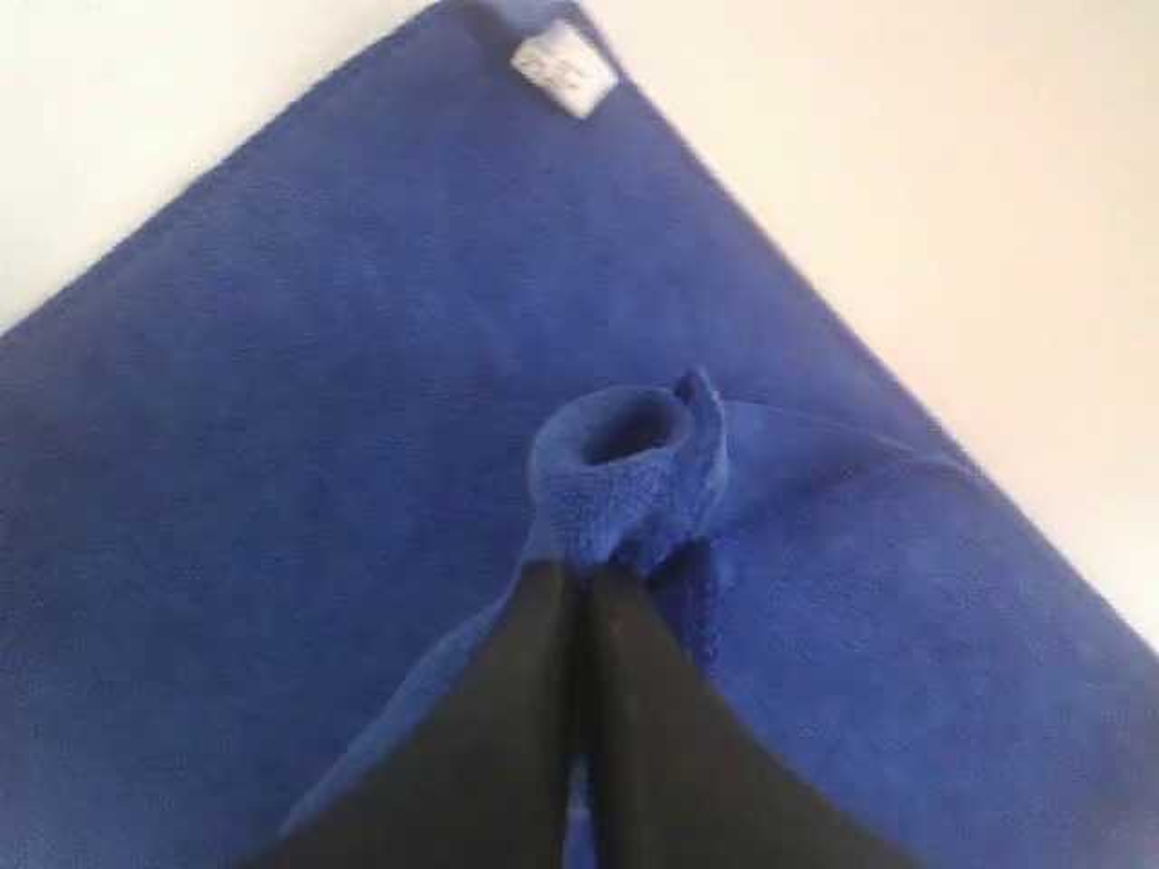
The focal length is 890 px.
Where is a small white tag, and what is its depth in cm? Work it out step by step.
Position in the image: (556, 58)
Edges: (533, 37), (600, 98)
Span in the image = √((600 - 533)² + (98 - 37)²) = 91 px
Actual span ≈ 2.5 cm
Depth = focal length · actual span / span in the image = 890 · 2.5 / 91 = 24.5 cm
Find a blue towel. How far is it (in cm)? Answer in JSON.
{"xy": [272, 420], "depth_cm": 24.2}
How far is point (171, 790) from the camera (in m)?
0.226
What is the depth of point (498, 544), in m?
0.242
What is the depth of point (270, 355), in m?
0.244
